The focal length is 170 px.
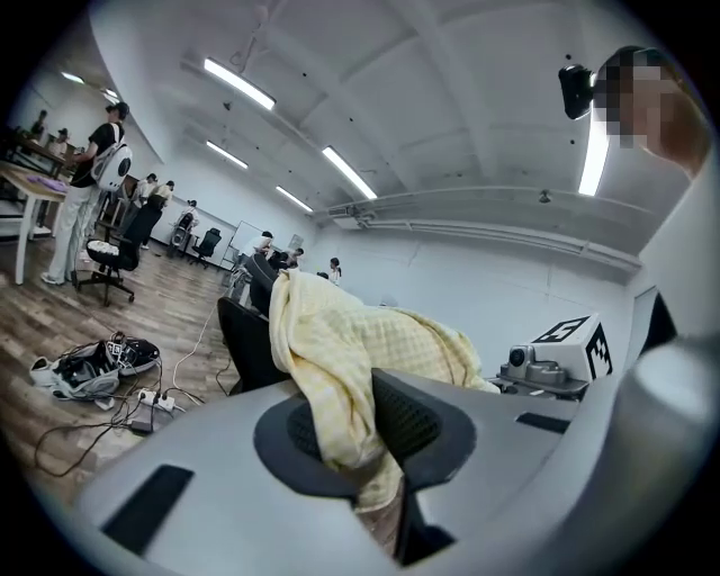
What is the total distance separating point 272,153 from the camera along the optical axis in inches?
128.47

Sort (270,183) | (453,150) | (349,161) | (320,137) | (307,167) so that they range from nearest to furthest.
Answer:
(453,150)
(320,137)
(349,161)
(307,167)
(270,183)

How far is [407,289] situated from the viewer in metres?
3.192

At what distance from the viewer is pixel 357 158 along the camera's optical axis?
2.905 m

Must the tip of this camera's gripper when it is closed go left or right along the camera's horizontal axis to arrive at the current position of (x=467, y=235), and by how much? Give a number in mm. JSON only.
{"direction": "right", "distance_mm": 1753}

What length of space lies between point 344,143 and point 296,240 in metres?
3.671

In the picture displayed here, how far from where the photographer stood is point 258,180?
4.145 metres

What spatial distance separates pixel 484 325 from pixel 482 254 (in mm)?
1186

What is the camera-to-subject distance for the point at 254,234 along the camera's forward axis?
4.666 metres

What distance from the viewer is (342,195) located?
4247 mm

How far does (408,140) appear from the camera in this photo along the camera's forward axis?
7.169 ft

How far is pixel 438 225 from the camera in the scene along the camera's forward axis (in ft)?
8.584

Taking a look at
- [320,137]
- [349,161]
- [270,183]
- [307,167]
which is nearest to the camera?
[320,137]

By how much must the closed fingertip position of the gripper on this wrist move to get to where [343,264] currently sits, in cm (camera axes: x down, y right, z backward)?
(-66.5, -43.4, -455.8)

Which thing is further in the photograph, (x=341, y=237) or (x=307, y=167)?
(x=341, y=237)

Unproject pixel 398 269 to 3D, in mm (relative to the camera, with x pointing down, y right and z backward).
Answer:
(-366, 832, -3476)

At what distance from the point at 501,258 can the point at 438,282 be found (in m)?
1.142

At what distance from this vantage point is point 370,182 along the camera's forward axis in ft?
11.476

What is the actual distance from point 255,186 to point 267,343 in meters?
5.757

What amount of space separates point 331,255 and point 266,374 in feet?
16.326

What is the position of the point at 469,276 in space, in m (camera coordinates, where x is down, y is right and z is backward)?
(-0.178, 1.833, -2.518)

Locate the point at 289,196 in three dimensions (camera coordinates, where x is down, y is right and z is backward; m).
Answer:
(-2.444, -1.864, -4.065)

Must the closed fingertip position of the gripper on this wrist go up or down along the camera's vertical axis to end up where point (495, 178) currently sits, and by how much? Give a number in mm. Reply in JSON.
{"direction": "up", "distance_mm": 1828}

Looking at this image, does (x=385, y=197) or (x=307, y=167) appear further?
(x=307, y=167)

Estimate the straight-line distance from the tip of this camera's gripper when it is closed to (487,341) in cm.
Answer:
277.8

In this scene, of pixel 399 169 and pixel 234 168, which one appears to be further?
pixel 234 168

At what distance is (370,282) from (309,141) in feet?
10.570
